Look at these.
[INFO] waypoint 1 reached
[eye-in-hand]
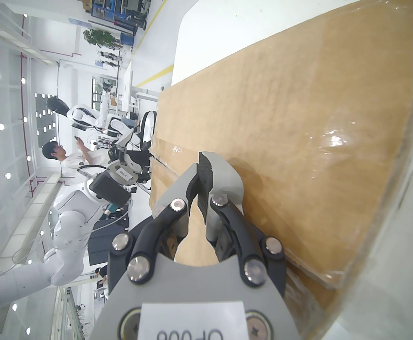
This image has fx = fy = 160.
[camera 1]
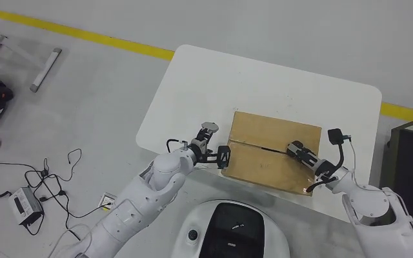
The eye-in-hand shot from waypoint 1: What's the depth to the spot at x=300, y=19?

0.21 metres

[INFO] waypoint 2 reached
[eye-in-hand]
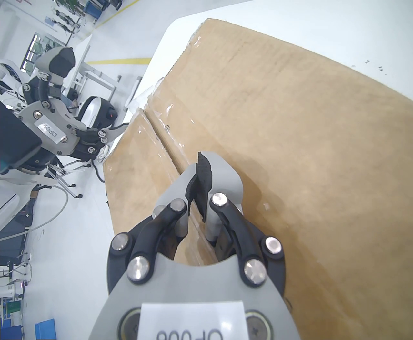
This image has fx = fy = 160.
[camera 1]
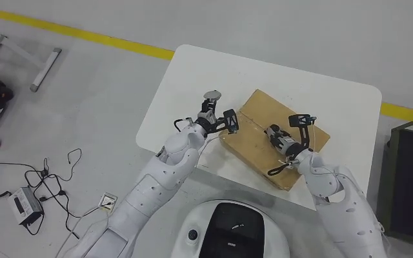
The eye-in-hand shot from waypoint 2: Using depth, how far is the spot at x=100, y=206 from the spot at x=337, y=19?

2.27 metres

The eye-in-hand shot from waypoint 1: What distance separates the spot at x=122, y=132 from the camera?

2.14 metres

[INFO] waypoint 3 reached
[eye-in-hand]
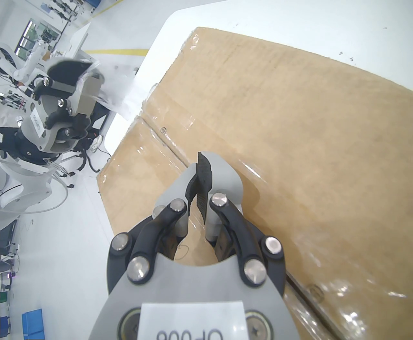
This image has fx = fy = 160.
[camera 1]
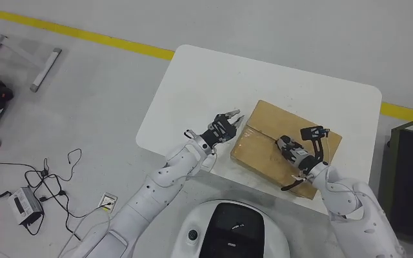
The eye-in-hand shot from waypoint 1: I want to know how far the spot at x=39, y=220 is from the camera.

5.37 metres

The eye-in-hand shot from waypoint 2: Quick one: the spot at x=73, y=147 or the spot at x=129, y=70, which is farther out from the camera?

the spot at x=129, y=70

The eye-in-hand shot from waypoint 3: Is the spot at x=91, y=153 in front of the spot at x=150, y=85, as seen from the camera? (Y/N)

N

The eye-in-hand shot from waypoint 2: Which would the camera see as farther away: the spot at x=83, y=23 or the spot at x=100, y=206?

the spot at x=83, y=23

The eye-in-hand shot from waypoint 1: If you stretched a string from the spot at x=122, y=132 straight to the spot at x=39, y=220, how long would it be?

6.55 metres

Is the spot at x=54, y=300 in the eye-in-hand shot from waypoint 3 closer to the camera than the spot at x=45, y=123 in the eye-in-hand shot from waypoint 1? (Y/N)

Y

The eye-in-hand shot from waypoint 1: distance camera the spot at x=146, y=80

3.54 metres

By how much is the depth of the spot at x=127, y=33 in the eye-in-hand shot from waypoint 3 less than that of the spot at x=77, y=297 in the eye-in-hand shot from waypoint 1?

2.37 metres

